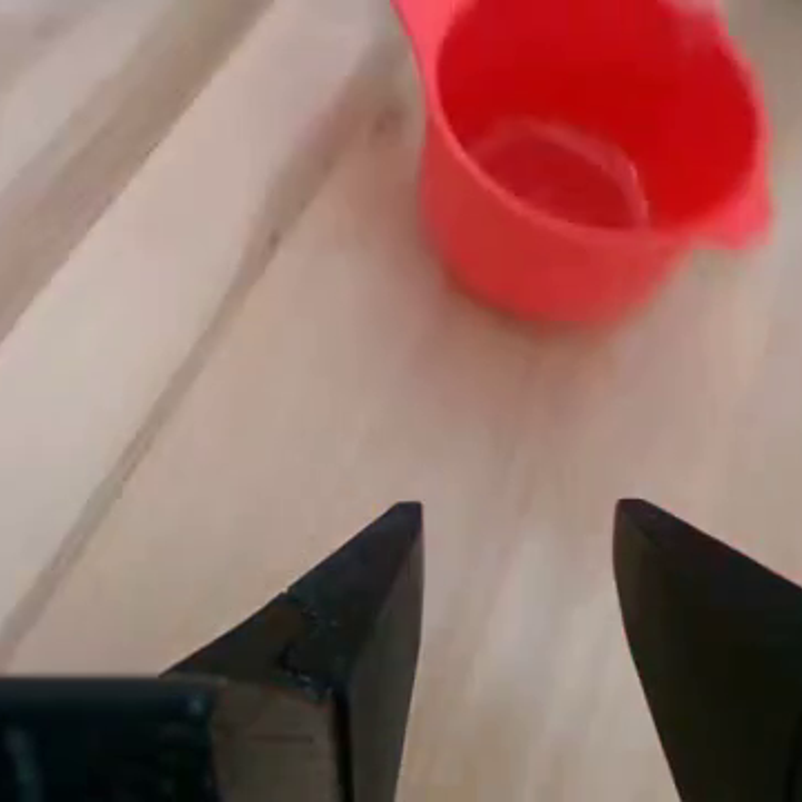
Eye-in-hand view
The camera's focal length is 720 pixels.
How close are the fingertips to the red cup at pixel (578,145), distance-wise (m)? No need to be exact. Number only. 0.15
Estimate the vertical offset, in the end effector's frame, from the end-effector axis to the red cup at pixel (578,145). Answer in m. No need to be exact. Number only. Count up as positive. 0.05
